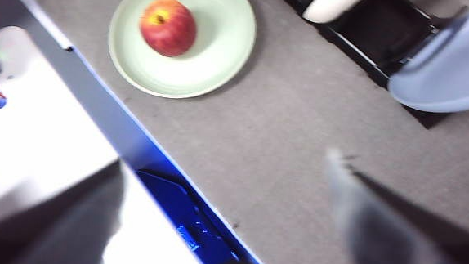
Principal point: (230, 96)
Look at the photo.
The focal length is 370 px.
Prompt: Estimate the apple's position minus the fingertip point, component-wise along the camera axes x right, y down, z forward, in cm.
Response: [-7.7, -11.3, 32.6]

